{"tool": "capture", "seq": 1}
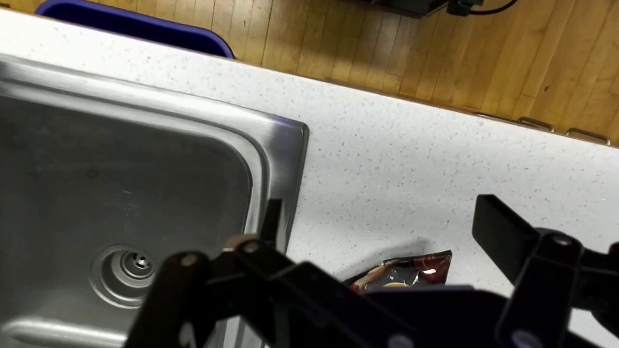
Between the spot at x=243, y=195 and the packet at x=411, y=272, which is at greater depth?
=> spot at x=243, y=195
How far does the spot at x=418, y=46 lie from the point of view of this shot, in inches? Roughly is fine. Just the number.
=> 46
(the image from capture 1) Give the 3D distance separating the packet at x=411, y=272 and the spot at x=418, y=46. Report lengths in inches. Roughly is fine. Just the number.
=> 39
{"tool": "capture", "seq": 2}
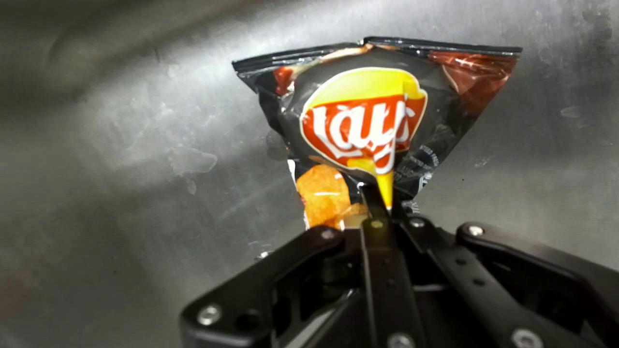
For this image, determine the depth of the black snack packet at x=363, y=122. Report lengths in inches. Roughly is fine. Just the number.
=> 5
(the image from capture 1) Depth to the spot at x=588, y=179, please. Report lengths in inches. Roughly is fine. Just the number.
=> 15
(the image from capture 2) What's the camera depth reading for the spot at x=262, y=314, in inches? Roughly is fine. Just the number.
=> 3
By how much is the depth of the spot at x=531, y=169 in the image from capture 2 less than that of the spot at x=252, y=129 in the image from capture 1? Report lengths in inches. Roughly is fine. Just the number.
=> 4
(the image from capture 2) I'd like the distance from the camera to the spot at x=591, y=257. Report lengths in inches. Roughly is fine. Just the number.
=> 11
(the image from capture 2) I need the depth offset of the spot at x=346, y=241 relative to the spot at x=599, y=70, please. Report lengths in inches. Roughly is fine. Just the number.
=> -4
